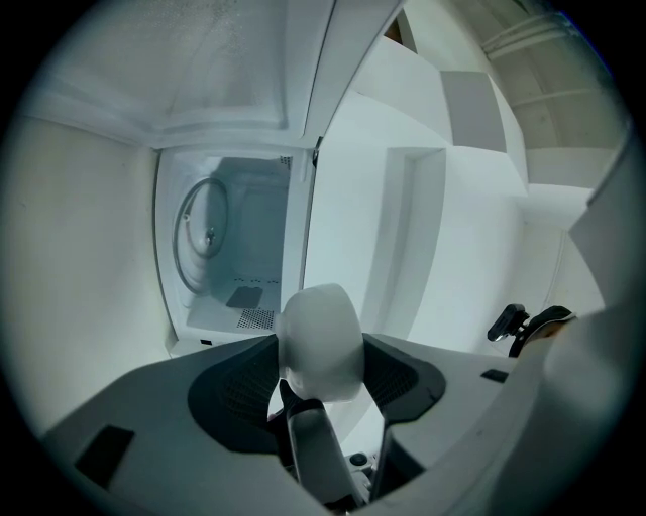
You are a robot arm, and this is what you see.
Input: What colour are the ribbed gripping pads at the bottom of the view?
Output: Black or dark grey
Input: distance camera pixel (240, 249)
Give it in centimeters. A rough figure will do. Digits only.
Output: 42
Input: How much is the distance from the spot at pixel (322, 340) to pixel (392, 138) (centimeters)? A rough figure will do. Digits only.
Output: 59
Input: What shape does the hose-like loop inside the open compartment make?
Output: It makes a rounded, oval loop.
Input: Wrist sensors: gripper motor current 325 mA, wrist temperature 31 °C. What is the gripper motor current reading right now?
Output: 325 mA
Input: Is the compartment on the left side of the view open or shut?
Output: It is open, with its interior visible.
Input: How far away from the viewer does the spot at pixel (322, 340) sit (centimeters)? A rough figure will do. Digits only.
Output: 8
Input: how much behind pixel (235, 170) is pixel (451, 320)
Give it in centimeters. A rough figure will do. Digits only.
Output: 32
